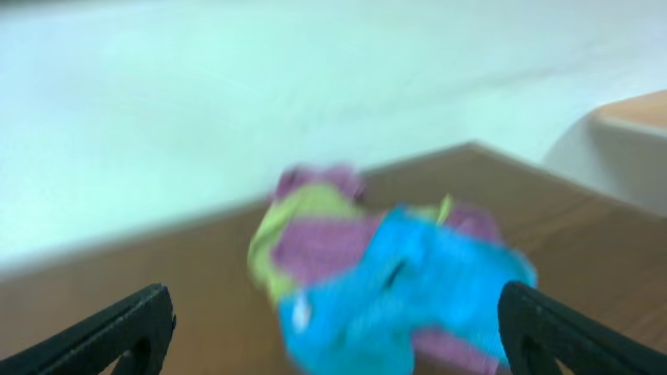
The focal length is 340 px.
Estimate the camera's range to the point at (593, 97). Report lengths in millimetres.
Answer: I'd say 835 millimetres.
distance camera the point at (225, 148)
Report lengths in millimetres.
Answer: It's roughly 609 millimetres from the lens.
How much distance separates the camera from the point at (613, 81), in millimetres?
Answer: The depth is 835 millimetres.
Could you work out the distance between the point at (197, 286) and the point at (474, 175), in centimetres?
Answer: roughly 53.7 centimetres
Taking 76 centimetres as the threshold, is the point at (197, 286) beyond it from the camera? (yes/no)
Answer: no
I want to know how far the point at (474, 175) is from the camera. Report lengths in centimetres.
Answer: The depth is 66.8 centimetres.
